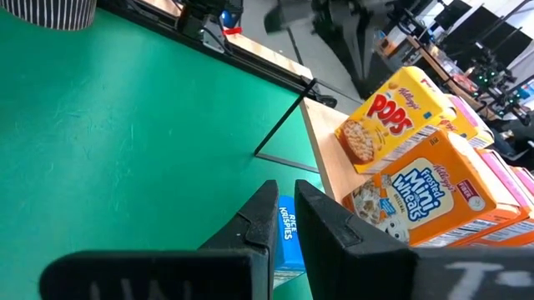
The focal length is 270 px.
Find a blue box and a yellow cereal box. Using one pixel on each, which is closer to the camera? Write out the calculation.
Blue box: pixel (289, 269), depth ≈ 25.5 cm
Yellow cereal box: pixel (409, 107), depth ≈ 29.7 cm
Comparison: 25.5 < 29.7
Answer: blue box
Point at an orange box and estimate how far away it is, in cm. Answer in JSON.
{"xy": [435, 199], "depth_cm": 21.2}
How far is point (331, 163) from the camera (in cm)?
33.2
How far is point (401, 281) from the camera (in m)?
0.04
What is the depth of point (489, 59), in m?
3.19
